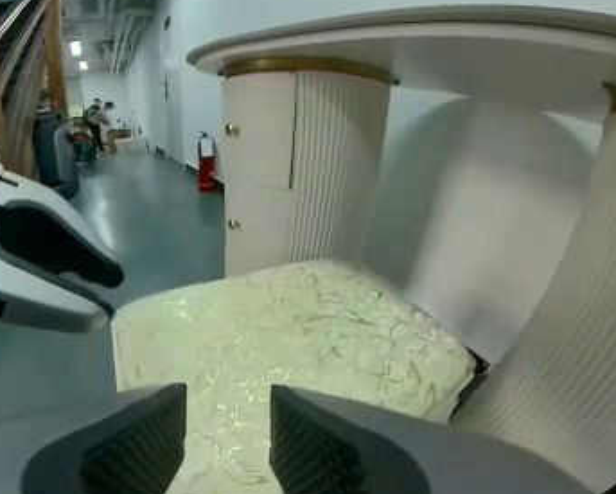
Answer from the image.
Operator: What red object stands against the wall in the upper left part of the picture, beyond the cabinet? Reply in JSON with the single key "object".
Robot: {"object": "fire extinguisher"}
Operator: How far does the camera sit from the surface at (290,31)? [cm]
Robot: approx. 33.6 centimetres
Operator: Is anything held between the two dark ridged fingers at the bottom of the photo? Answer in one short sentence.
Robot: No, the gripper's fingers are open with nothing held between them.
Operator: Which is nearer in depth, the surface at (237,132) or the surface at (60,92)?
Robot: the surface at (237,132)
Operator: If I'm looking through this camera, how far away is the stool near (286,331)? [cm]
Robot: approx. 26.4 centimetres
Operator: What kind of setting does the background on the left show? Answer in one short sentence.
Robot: It shows an indoor hallway or workspace with a smooth grey-green floor and pale walls.
